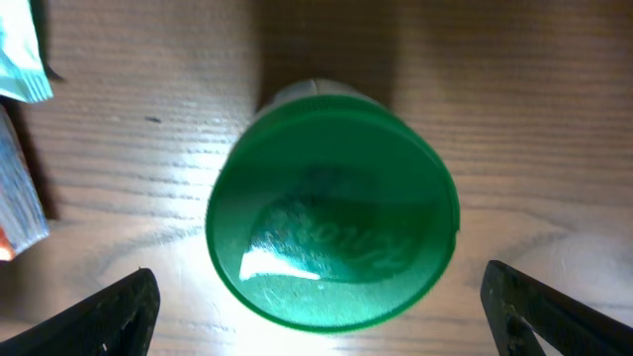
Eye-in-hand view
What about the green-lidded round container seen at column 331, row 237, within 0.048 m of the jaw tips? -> Yes
